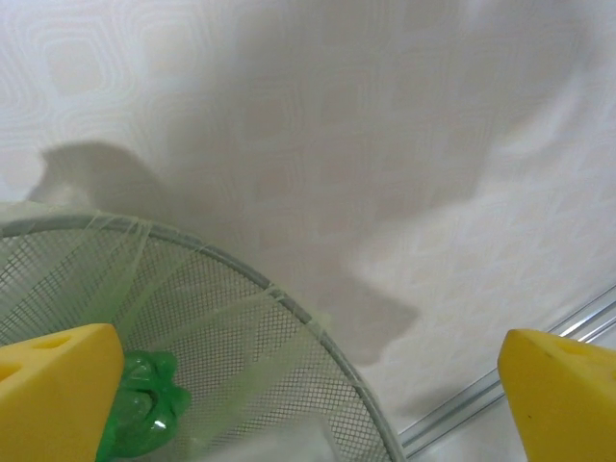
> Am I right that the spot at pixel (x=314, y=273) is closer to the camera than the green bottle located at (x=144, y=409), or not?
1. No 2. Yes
1.
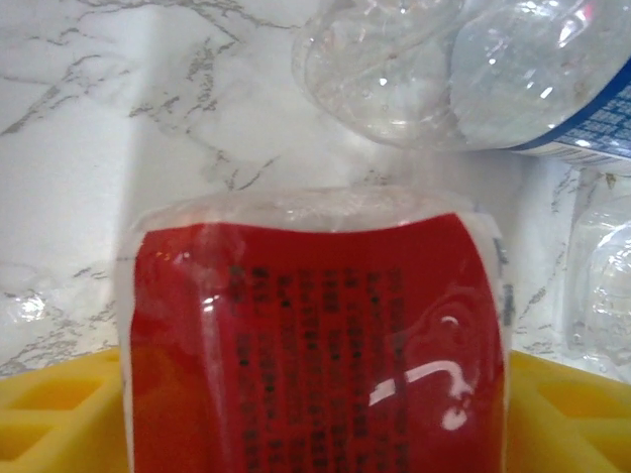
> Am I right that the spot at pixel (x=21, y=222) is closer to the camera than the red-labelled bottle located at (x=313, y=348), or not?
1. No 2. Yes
1.
